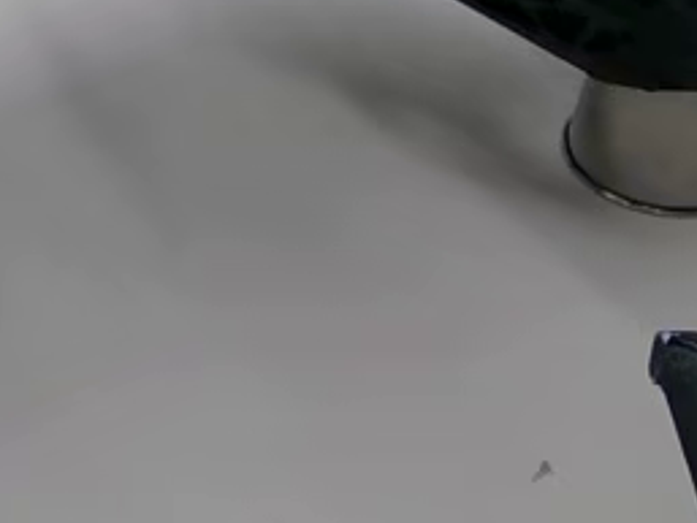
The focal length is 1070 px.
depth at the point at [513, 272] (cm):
30.2
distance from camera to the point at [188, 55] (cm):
37.3
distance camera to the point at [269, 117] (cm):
34.9
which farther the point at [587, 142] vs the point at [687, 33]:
point at [587, 142]
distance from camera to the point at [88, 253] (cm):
30.6
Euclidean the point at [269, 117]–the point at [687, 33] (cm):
13.6
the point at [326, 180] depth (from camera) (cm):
32.7
